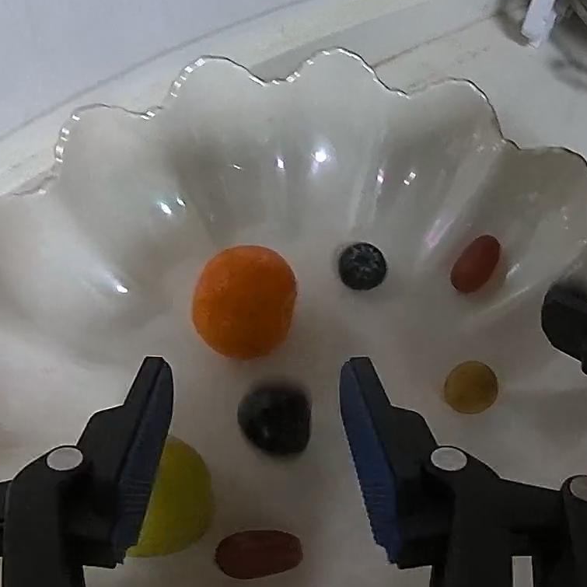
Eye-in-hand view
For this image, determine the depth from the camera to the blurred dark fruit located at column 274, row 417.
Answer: 16.9 cm, roughly.
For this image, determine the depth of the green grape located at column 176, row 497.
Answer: 14.0 cm, roughly.
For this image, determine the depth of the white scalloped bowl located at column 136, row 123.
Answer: 20.4 cm, roughly.
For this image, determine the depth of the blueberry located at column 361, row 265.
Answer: 20.7 cm, roughly.
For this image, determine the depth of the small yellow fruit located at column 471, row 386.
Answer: 17.5 cm, roughly.
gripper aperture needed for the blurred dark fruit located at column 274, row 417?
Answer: About 2.8 cm, judging by the image.
